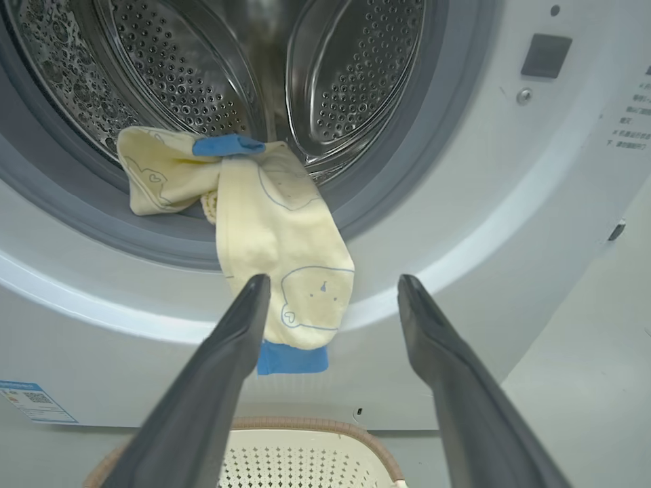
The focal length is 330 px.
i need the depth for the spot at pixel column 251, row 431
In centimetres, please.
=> 33.5 centimetres
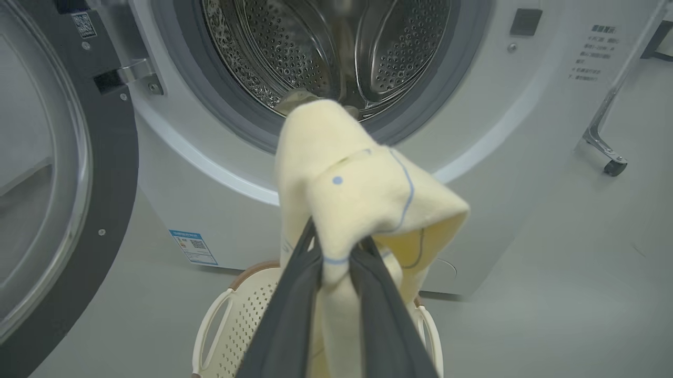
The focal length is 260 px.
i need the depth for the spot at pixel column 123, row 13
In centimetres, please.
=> 24.9 centimetres
